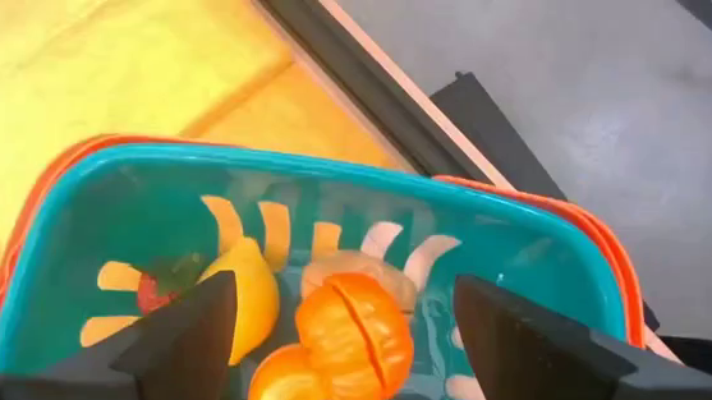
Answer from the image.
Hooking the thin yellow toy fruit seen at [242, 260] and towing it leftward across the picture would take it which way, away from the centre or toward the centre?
Away from the centre
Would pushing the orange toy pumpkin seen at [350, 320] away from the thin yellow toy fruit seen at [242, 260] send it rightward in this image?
Yes
